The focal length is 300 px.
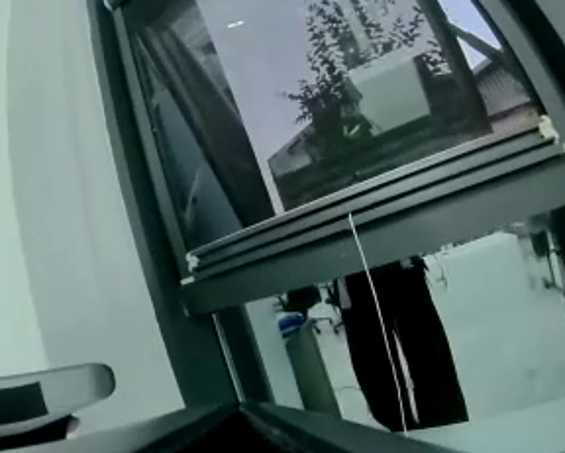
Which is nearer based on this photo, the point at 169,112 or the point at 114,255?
the point at 114,255

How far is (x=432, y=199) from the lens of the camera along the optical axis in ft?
1.334

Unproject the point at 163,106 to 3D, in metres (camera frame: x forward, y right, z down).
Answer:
(0.613, -0.258, -0.274)

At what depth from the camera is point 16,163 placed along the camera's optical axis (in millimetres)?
365

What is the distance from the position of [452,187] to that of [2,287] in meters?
0.683

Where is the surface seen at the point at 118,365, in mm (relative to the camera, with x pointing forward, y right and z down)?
(415, -271, 233)

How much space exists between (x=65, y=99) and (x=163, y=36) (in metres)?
0.277

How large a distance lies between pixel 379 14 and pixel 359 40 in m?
0.057

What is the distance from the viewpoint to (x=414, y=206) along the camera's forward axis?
419 millimetres

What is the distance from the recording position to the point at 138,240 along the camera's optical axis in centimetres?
55.2

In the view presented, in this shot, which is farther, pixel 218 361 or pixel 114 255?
pixel 218 361

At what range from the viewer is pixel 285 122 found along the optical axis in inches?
20.24

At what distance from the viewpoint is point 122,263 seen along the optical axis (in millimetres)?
508

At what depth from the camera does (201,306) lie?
1.835 feet

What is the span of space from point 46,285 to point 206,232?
30.6 cm

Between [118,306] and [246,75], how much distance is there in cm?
49.4

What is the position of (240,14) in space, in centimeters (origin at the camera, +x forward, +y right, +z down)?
(54.2, -7.3, -43.5)

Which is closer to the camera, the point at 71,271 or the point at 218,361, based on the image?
the point at 71,271

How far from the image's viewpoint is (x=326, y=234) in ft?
1.516

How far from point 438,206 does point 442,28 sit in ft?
0.933

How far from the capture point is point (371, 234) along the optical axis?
1.454ft
